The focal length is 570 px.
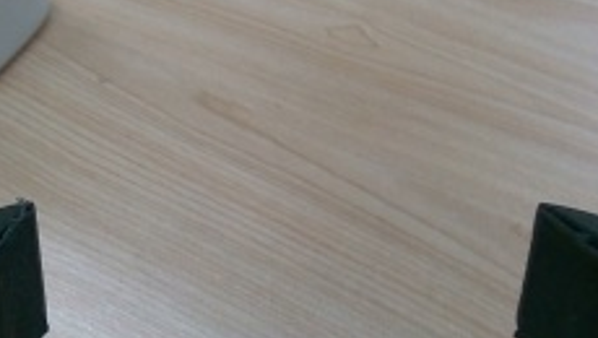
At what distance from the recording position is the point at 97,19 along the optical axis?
0.221m

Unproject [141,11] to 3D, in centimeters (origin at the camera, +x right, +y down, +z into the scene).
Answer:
(-6.4, -6.4, 22.6)

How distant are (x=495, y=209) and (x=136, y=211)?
0.389ft

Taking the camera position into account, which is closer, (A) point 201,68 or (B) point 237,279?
(B) point 237,279

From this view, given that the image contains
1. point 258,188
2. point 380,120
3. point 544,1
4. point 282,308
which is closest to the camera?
point 282,308

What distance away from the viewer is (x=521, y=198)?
7.87 inches

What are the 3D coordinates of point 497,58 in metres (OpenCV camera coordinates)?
(0.078, -0.043, 0.235)

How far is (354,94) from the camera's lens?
21.5 centimetres

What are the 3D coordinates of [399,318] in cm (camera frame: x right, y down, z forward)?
(2.9, 4.4, 17.0)

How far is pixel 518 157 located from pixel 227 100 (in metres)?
0.105

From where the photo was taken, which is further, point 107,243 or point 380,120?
point 380,120

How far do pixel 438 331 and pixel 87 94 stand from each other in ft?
0.468

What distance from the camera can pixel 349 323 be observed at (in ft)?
0.549

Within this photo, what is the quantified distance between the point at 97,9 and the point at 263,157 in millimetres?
97

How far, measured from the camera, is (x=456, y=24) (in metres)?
0.243

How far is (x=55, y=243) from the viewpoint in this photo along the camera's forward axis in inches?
6.58

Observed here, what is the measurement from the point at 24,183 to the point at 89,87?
0.045 metres

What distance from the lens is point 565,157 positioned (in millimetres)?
212

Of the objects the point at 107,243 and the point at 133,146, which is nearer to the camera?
the point at 107,243

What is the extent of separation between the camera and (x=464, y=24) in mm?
244

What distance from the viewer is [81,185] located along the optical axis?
17.9cm

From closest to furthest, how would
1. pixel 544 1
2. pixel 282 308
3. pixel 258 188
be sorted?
pixel 282 308
pixel 258 188
pixel 544 1

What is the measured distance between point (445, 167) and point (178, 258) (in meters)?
0.097
